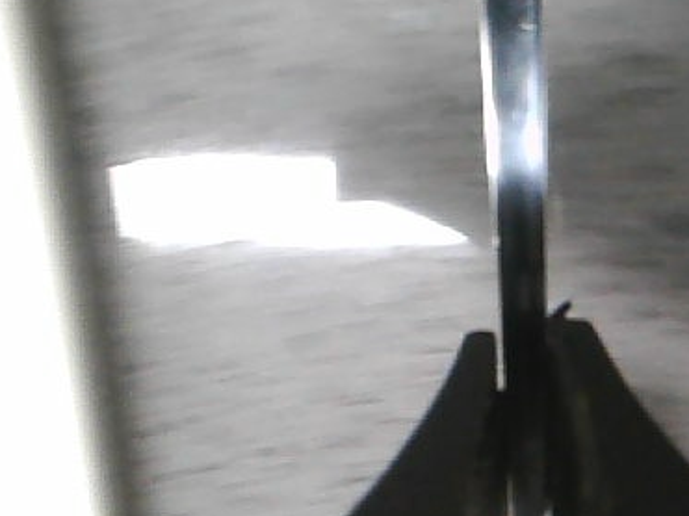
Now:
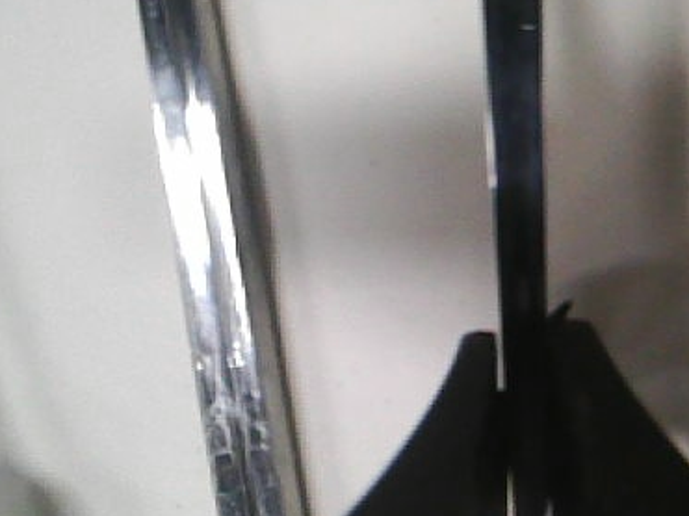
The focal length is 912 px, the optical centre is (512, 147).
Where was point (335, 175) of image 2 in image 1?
out of view
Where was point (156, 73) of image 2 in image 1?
out of view
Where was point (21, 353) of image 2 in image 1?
out of view
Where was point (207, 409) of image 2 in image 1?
out of view
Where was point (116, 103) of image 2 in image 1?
out of view
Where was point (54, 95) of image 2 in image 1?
out of view
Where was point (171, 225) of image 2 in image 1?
out of view
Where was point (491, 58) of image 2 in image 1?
moved
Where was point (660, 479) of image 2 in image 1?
on the gripper
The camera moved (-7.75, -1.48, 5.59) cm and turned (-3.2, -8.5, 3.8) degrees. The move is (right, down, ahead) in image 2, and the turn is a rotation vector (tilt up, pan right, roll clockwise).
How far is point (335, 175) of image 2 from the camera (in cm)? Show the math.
In image 1: out of view, so can't triangulate
Estimated depth ≈ 13.1 cm
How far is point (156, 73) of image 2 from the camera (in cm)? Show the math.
In image 1: out of view, so can't triangulate
Estimated depth ≈ 13.1 cm
